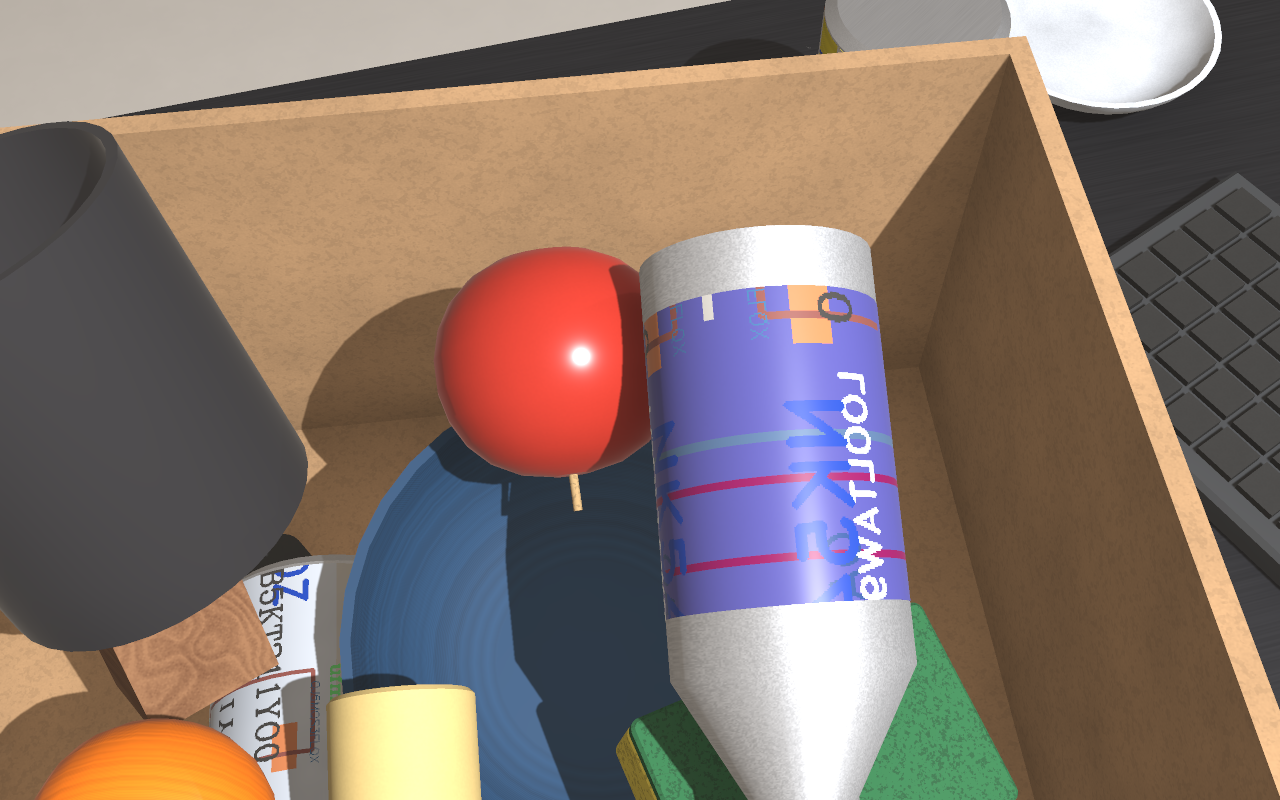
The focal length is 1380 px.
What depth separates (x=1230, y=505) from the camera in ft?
1.644

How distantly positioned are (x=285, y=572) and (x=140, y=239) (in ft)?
0.440

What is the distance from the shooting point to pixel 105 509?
328mm

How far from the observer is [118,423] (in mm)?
321

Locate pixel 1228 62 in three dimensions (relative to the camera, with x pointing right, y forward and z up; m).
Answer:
(0.274, 0.640, 0.157)

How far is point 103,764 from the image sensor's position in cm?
33.8

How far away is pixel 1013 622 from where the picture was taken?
45.9 cm

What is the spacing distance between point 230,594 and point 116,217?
4.57 inches

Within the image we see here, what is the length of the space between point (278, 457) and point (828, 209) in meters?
0.199

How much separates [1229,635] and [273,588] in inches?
10.56

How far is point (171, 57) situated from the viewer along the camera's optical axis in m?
1.739

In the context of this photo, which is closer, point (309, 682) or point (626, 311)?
point (626, 311)

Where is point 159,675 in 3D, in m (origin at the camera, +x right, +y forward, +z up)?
(-0.130, 0.374, -0.075)

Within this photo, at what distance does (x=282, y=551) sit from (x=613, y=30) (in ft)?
0.988

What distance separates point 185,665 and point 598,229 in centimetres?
18.6

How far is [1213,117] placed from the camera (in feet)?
2.041

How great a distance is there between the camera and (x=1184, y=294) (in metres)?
0.548

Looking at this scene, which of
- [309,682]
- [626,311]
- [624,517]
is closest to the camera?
[626,311]

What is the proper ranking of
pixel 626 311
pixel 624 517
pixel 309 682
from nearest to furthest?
1. pixel 626 311
2. pixel 309 682
3. pixel 624 517

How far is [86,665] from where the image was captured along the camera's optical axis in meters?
0.484

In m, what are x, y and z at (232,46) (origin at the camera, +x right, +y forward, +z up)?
(-0.518, 1.748, 0.449)

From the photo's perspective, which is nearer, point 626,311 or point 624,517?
point 626,311
